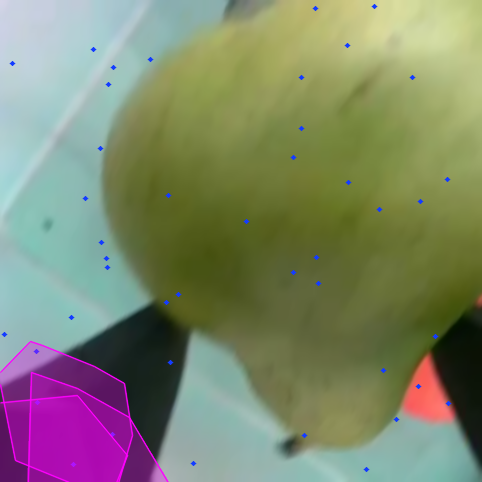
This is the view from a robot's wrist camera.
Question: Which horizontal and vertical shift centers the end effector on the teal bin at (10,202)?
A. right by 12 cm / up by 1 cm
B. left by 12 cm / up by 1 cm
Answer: B

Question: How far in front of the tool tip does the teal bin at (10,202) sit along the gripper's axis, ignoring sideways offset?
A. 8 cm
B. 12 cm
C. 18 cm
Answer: A

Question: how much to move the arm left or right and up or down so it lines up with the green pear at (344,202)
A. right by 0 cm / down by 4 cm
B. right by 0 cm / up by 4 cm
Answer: B

